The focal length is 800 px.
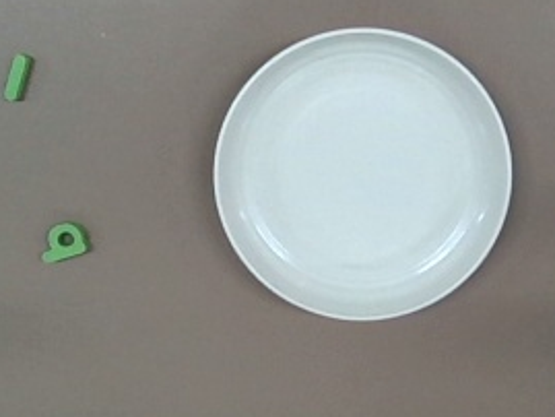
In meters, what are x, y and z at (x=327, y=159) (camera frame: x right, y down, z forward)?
(0.035, -0.033, 0.548)

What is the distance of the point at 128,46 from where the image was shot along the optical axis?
21.59 inches

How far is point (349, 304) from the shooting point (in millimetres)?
561

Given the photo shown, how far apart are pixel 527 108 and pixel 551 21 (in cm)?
6.0

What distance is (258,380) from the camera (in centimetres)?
59.5

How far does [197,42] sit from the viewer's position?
0.544 m

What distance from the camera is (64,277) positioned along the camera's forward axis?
1.934 feet

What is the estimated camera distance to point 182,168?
0.564m

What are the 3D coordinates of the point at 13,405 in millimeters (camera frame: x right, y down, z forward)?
(-195, 147, 616)

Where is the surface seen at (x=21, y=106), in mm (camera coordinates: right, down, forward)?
(-173, -70, 564)

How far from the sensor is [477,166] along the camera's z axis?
0.534 meters

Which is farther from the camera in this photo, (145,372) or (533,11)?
(145,372)

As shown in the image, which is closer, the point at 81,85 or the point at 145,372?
the point at 81,85

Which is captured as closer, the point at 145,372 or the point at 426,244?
the point at 426,244

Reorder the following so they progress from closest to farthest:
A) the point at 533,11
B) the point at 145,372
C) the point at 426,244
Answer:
1. the point at 533,11
2. the point at 426,244
3. the point at 145,372

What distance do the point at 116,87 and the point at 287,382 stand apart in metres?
0.244

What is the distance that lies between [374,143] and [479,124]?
72 millimetres

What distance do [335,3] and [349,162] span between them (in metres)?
0.107

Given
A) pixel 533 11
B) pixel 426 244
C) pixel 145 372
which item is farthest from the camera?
pixel 145 372

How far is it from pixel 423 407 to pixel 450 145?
7.81 inches

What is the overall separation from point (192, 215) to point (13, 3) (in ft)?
0.604

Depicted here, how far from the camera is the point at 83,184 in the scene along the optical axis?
57.3cm

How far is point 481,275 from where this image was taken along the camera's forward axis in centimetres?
56.2
